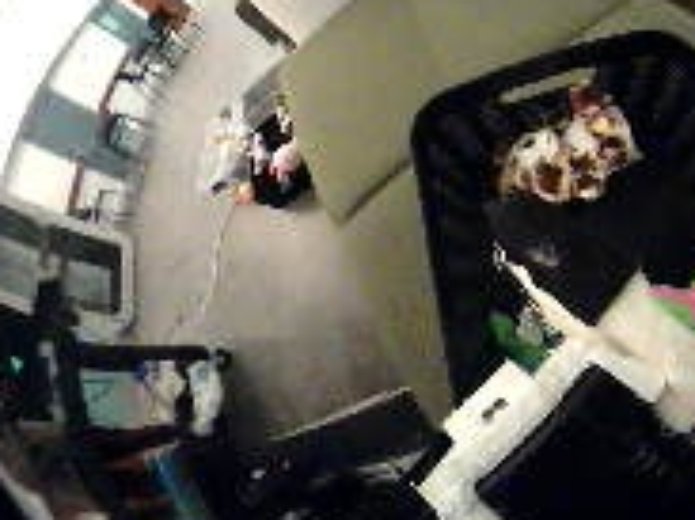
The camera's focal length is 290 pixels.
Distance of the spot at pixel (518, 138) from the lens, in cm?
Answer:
around 29.5 cm
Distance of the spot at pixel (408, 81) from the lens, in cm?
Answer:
around 44.6 cm
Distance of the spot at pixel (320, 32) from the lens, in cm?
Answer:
around 65.1 cm
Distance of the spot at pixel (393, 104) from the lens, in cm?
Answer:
around 46.2 cm
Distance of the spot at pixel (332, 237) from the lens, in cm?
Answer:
around 119.5 cm
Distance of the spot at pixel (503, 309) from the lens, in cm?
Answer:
around 31.0 cm
